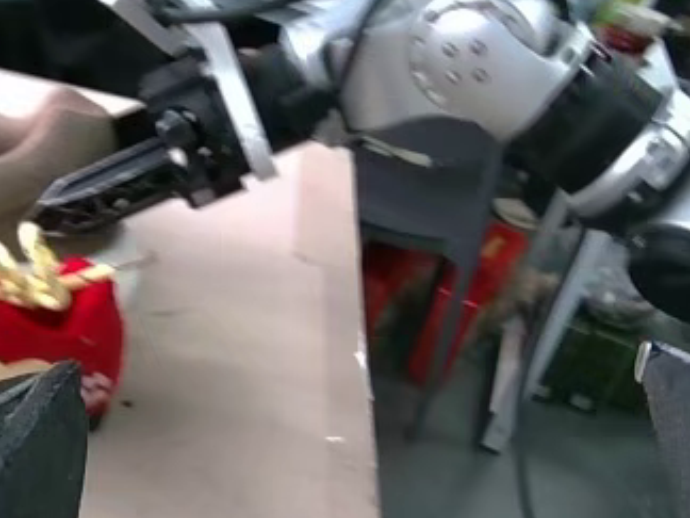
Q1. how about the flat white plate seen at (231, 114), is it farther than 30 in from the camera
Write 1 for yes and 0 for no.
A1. 0

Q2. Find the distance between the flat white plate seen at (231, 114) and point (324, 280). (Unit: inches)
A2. ~7.4 in

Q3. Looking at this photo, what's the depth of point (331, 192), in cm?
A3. Maybe 64.0 cm.

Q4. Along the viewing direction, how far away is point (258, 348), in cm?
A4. I'd say 43.2 cm.

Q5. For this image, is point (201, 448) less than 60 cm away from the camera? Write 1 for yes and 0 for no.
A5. 1

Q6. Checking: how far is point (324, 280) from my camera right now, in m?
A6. It's about 0.515 m away.

